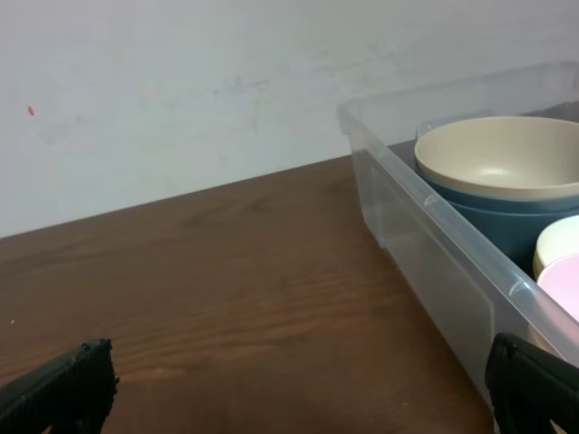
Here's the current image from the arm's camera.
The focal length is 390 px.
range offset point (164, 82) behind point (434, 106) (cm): 10.0
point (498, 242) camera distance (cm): 32.0
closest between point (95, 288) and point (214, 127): point (95, 288)
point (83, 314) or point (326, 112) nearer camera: point (83, 314)
